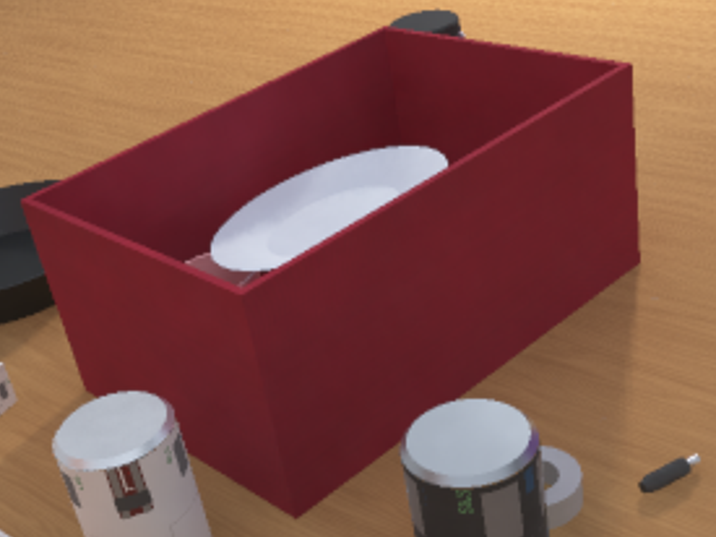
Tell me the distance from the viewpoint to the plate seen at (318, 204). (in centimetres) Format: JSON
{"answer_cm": 93.5}
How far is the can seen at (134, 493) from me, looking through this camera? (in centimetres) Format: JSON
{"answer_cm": 66.0}
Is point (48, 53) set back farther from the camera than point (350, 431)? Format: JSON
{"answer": true}
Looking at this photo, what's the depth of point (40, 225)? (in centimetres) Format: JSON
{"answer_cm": 83.6}
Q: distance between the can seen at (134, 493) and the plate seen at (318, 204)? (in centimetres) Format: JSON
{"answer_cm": 34.3}
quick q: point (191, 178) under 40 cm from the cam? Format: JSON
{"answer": false}
